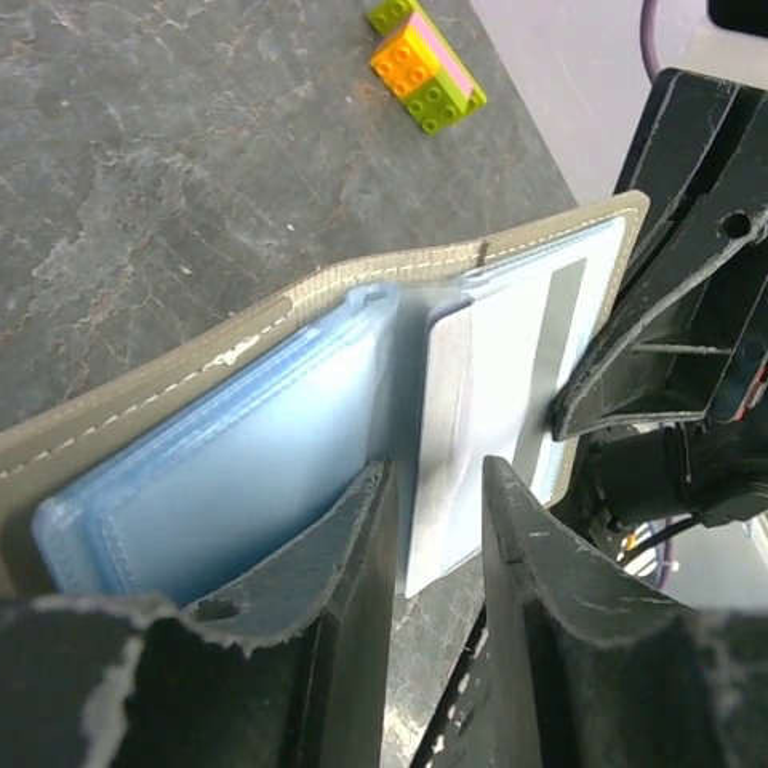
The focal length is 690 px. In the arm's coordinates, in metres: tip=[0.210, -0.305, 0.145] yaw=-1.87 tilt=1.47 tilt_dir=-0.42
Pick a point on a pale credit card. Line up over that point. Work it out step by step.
Pale credit card: pixel (460, 402)
Where the gripper would land: (437, 472)
Gap right in the image ≈ -0.004 m
Gap up in the image ≈ 0.011 m
Image right, in the arm's axes = (cos(yaw), sin(yaw)) = (cos(-1.87), sin(-1.87)) = (-0.295, -0.956)
Image up, in the arm's axes = (-sin(yaw), cos(yaw)) = (0.956, -0.295)
Move = gap right * image right + gap up * image up = -0.004 * (-0.295, -0.956) + 0.011 * (0.956, -0.295) = (0.012, 0.001) m
New position = tip + move = (0.210, -0.305) + (0.012, 0.001) = (0.222, -0.304) m
Distance to move = sqrt(0.012^2 + 0.001^2) = 0.012 m
Lined up already (within 0.02 m)? 0.012 < 0.02, so yes
